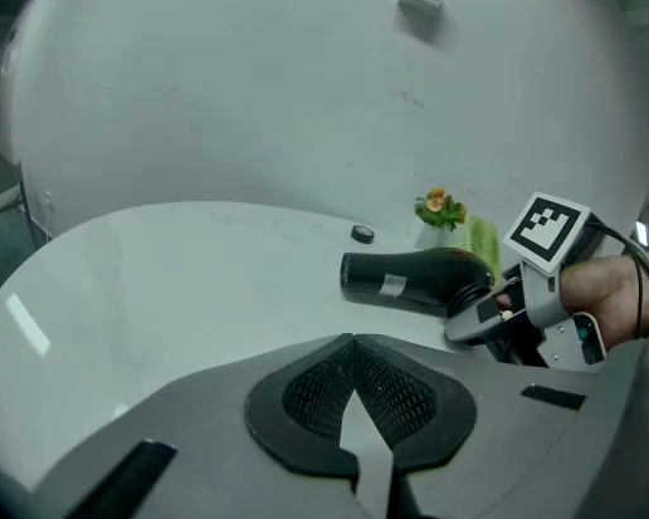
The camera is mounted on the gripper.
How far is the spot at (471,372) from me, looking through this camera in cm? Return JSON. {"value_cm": 5.9}
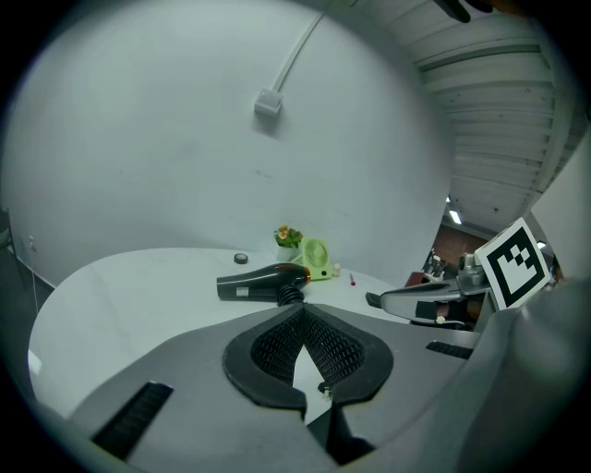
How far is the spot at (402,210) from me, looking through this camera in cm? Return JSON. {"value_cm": 83.7}
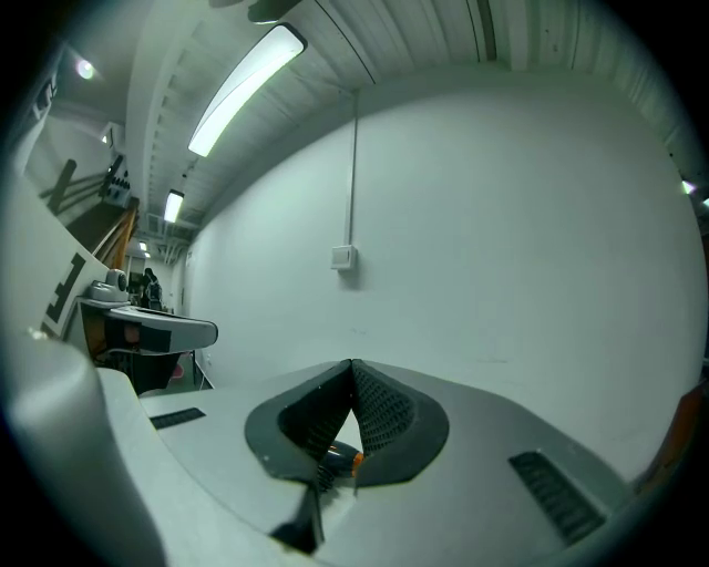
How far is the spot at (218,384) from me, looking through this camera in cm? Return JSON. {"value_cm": 121.3}
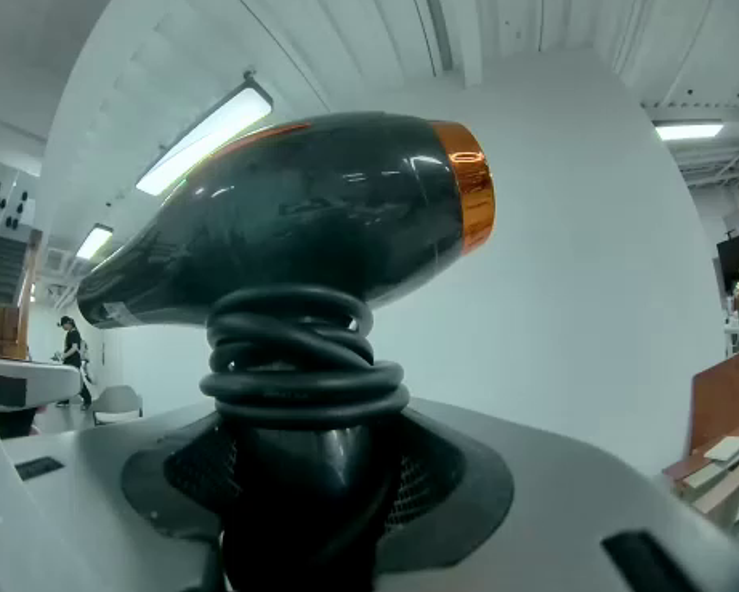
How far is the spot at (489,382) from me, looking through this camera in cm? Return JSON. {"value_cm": 96.0}
